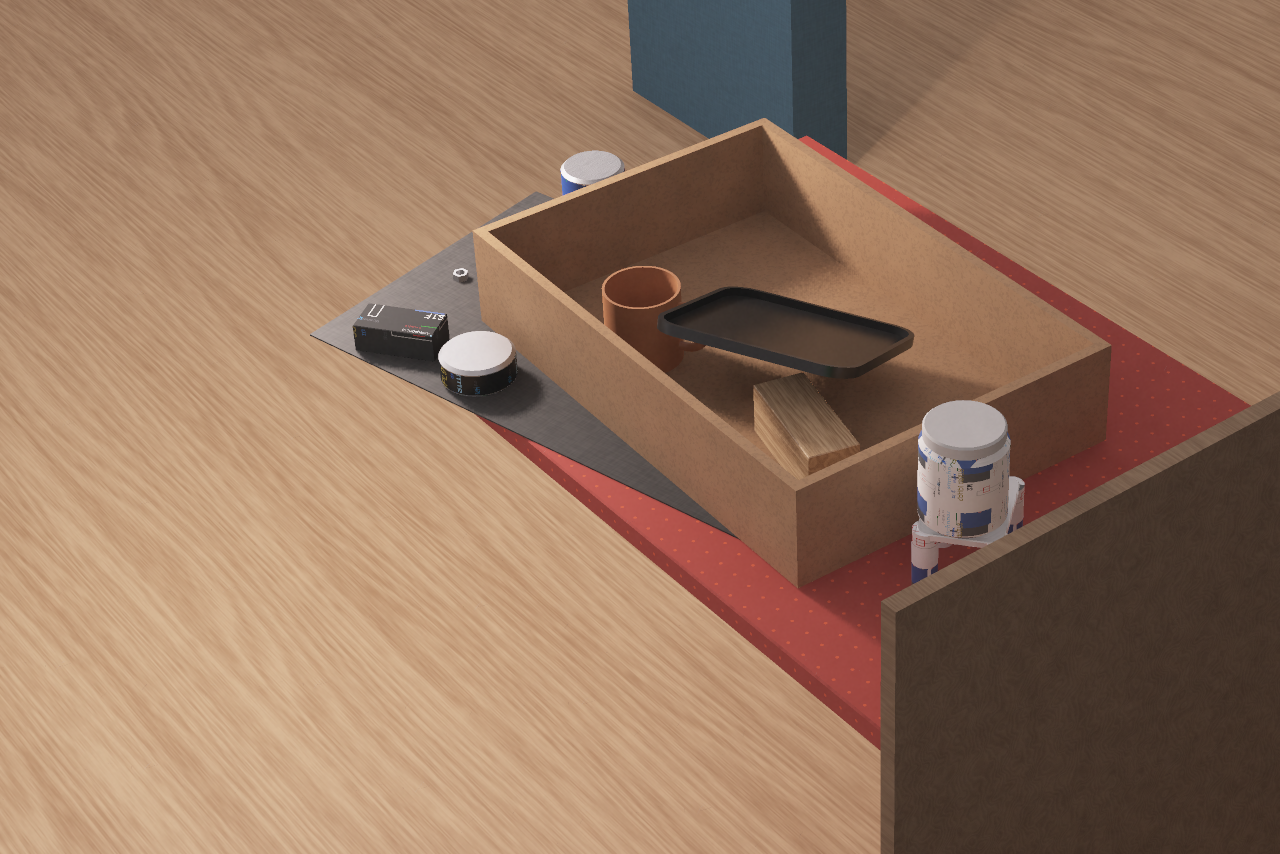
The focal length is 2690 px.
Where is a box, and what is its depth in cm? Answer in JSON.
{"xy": [401, 332], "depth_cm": 297.8}
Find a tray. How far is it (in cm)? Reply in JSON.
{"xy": [786, 332], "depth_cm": 284.9}
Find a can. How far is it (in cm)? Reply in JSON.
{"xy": [478, 364], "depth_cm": 291.8}
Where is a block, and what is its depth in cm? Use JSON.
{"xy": [800, 426], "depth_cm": 274.8}
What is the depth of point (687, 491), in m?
2.766
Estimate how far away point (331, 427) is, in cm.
437.2
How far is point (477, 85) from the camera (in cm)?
528.0
